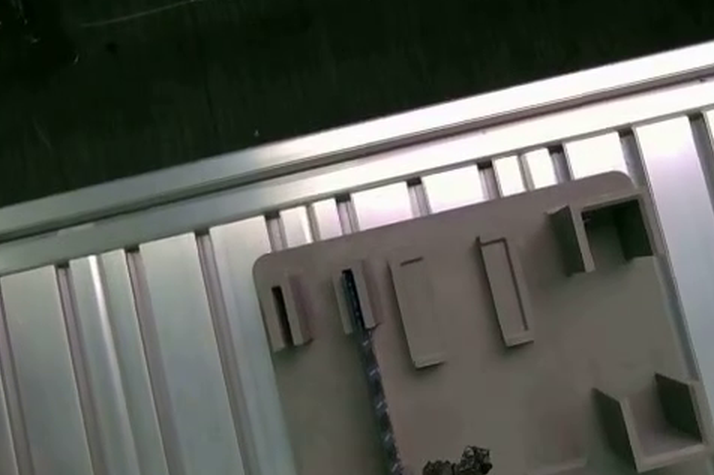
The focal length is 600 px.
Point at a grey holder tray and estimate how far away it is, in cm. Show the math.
Position in the image: (515, 312)
Edge pixels: (298, 455), (684, 364)
Apparent size = sqrt((684 - 298)**2 + (455 - 364)**2) = 397 px
Actual size ~ 20.7 cm
Distance = focal length * actual size / apparent size = 600 * 20.7 / 397 = 31.3 cm
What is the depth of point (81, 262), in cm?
32.3
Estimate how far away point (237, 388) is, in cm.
31.7
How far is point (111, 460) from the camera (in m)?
0.316
